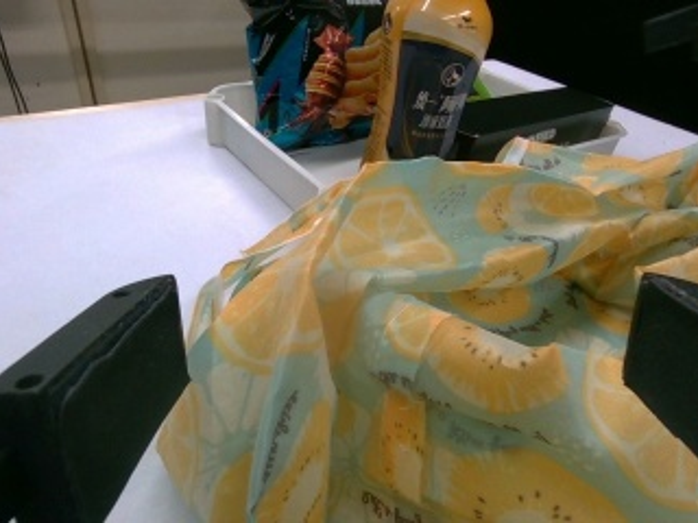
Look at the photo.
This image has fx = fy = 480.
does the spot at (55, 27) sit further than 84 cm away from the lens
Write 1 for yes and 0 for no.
1
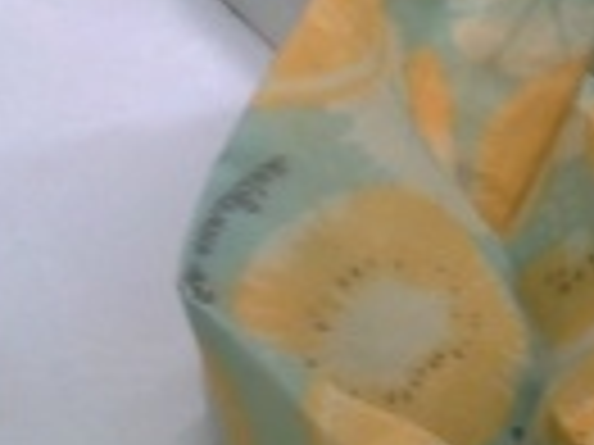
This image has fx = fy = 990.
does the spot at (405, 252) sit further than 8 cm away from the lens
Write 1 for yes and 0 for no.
1
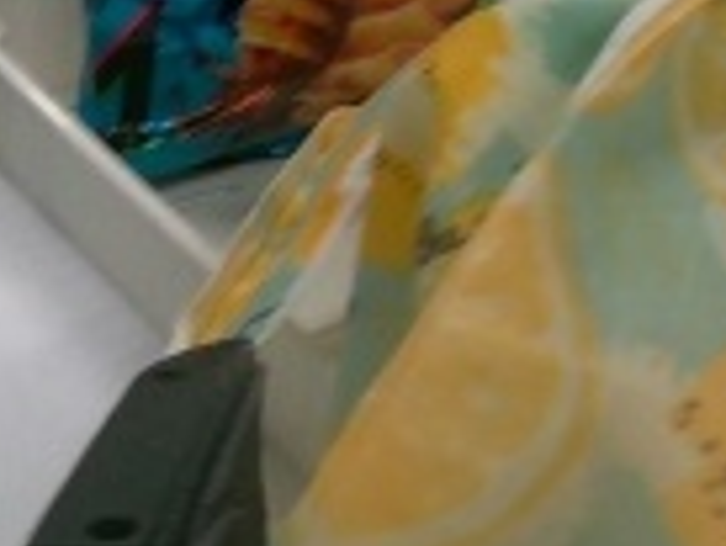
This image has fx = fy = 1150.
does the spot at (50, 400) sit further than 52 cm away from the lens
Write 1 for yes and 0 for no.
0
